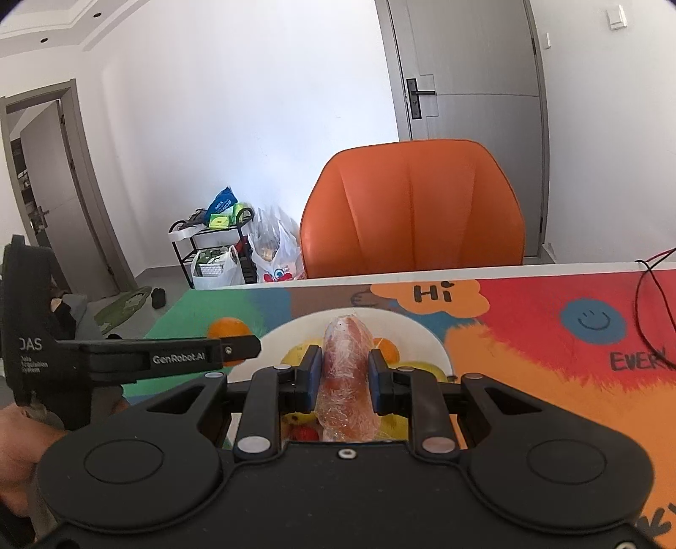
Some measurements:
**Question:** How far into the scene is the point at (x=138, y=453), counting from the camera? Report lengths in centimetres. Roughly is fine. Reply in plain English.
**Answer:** The depth of the point at (x=138, y=453) is 5 cm.

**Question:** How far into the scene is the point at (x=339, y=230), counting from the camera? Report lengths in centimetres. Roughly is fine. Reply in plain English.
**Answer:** The depth of the point at (x=339, y=230) is 68 cm.

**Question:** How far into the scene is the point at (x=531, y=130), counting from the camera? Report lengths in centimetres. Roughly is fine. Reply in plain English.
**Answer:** The depth of the point at (x=531, y=130) is 141 cm.

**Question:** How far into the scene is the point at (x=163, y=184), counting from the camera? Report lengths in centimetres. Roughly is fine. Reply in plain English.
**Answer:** The depth of the point at (x=163, y=184) is 202 cm.

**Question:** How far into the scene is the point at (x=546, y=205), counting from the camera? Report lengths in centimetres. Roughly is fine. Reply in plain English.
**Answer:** The depth of the point at (x=546, y=205) is 158 cm.

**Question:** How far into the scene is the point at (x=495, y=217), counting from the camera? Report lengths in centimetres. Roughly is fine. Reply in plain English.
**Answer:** The depth of the point at (x=495, y=217) is 56 cm.

